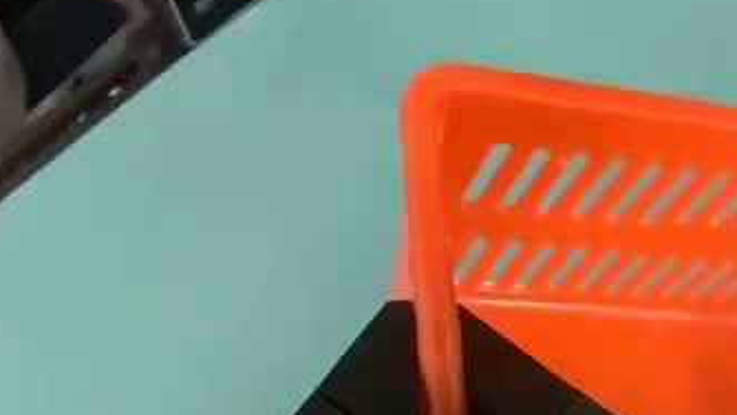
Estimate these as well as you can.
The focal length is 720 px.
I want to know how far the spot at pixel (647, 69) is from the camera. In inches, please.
~12.6 inches
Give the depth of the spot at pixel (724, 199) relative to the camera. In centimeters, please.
~14.0 centimeters
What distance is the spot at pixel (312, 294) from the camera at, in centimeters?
~29.0 centimeters
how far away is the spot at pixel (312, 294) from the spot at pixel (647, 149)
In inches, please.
~7.2 inches
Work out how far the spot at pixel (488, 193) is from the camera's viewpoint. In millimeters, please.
~133 millimeters
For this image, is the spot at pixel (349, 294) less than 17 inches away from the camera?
Yes
